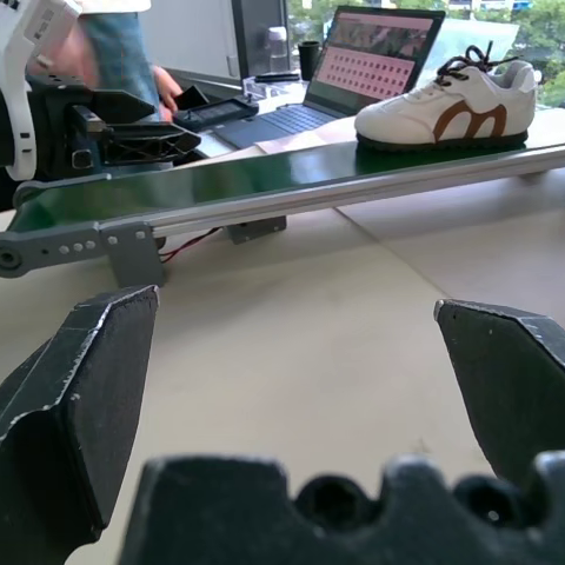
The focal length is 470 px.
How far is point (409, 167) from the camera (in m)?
0.41
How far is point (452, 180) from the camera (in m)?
0.41
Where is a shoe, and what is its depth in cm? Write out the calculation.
Position in the image: (469, 106)
Opposite edges: (389, 99), (535, 93)
Size in pixels = √((535 - 389)² + (99 - 93)²) = 146 px
Actual size ≈ 13.0 cm
Depth = focal length · actual size / size in pixels = 470 · 13.0 / 146 = 41.8 cm
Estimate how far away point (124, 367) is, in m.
0.08
